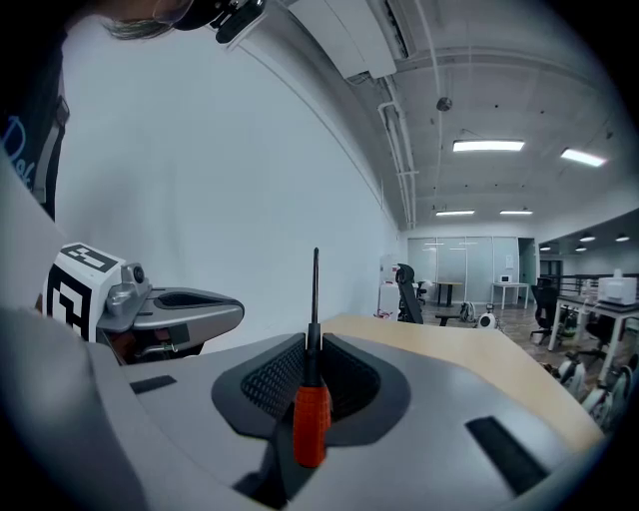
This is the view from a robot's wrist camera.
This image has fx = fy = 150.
> What's the distance to the point at (301, 180) from the camera position?
1. 37.6 cm 2. 10.2 cm 3. 72.3 cm 4. 19.6 cm
3
> At what distance from the camera does the point at (248, 302) appear?
1. 99.1 cm 2. 24.0 cm 3. 201.3 cm 4. 48.8 cm
4
> Tell me which of the point at (276, 190) and the point at (359, 199) sits nearer to the lens.
1. the point at (359, 199) 2. the point at (276, 190)
2
